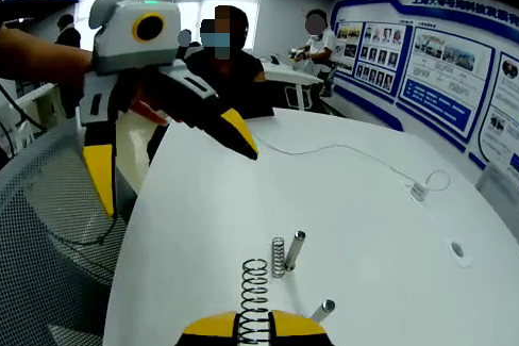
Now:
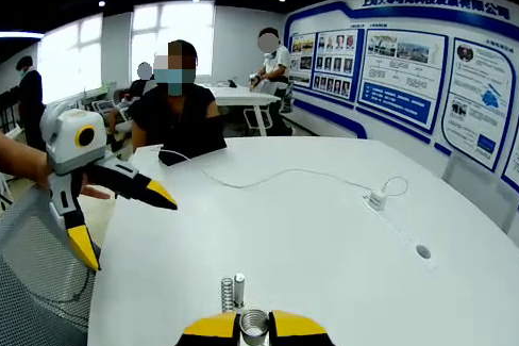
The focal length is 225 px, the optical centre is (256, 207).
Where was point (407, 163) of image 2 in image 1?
[445, 164]
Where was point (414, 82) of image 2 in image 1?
[457, 88]
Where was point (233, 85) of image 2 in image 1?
[275, 62]
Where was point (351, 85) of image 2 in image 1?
[394, 80]
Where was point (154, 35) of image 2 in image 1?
[198, 5]
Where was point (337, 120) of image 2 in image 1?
[375, 112]
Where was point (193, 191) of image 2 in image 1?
hidden
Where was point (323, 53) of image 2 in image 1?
[369, 44]
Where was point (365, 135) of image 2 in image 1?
[403, 131]
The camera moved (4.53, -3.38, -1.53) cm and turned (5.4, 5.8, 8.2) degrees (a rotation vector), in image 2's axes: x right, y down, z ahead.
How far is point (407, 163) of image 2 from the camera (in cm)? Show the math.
In image 1: (445, 164)
Lens distortion: too large to triangulate
Estimated depth ≈ 83.3 cm
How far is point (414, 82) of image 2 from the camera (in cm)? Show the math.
In image 1: (457, 88)
Lens distortion: too large to triangulate
Estimated depth ≈ 159.0 cm
